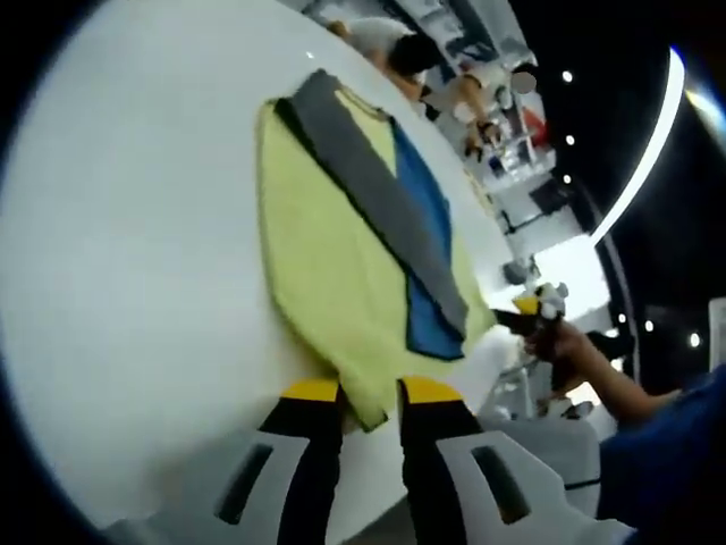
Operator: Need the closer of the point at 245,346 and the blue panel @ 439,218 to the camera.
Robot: point at 245,346
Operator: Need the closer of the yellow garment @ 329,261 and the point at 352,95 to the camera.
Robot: yellow garment @ 329,261
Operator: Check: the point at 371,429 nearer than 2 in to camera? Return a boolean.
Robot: False
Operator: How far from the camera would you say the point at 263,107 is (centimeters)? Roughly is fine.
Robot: 16
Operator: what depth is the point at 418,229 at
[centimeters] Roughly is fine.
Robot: 27
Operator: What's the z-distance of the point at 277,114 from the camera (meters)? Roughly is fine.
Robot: 0.16
